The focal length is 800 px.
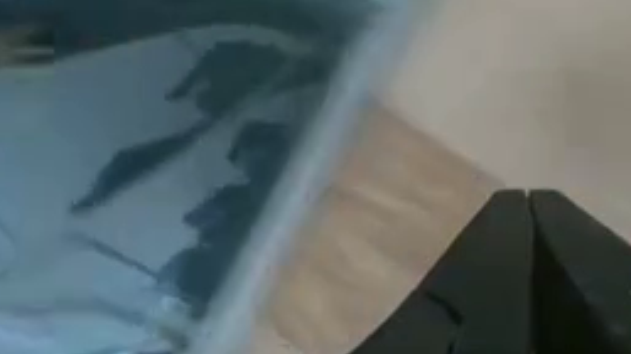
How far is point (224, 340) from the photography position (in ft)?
0.499

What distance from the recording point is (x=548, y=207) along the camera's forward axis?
0.318 ft

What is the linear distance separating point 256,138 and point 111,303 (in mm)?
46

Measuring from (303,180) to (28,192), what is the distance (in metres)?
0.059

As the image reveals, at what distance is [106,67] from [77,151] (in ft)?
0.057

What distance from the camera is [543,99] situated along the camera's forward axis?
0.383 feet

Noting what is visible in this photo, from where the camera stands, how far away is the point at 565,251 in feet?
0.272

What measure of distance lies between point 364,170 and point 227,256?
0.031m

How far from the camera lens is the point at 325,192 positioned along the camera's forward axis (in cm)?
13.7

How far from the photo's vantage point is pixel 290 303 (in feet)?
0.473

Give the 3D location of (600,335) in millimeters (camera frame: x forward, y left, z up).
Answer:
(68, -25, -14)

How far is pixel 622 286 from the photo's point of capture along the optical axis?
0.074 m

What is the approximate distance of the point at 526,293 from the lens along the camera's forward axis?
7.4 centimetres

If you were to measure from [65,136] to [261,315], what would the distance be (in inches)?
1.95

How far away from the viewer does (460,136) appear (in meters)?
0.124

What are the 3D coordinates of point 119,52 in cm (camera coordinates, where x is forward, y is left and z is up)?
(14.7, 3.4, 2.2)

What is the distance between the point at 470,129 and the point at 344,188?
0.079ft

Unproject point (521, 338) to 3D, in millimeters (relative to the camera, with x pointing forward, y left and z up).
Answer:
(66, -17, -13)
